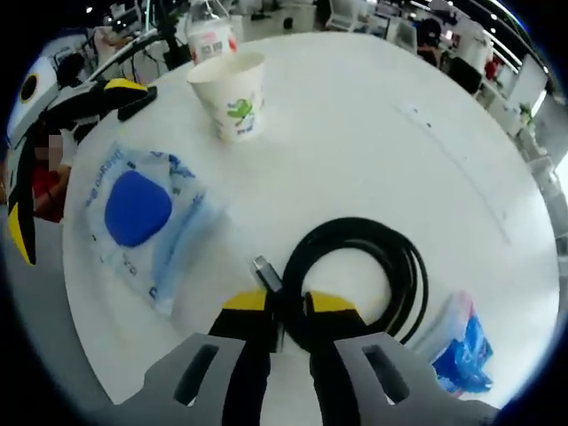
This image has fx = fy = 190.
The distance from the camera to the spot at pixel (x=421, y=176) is 163 mm.
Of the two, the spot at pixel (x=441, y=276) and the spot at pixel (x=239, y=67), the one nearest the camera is the spot at pixel (x=441, y=276).
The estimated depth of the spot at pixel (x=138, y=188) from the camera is 146 mm.
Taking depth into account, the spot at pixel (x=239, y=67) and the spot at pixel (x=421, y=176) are 217 mm apart.
